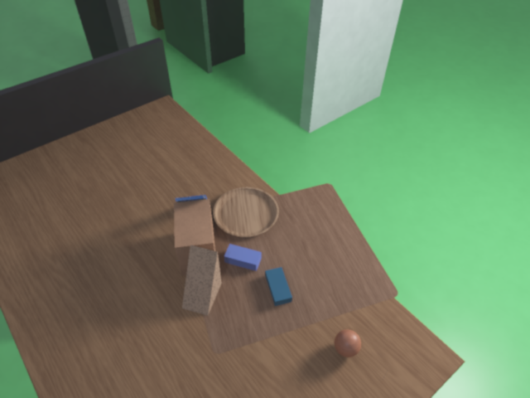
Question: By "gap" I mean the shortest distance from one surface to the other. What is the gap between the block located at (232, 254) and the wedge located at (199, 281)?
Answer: 4.5 cm

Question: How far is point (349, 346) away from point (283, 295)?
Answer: 14.3 cm

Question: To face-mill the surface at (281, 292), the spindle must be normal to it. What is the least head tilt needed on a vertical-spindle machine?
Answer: 0°

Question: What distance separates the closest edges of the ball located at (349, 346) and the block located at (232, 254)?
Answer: 19.1 cm

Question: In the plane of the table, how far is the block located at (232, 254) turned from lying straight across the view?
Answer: 17°

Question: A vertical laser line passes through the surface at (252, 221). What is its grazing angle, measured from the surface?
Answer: 90°

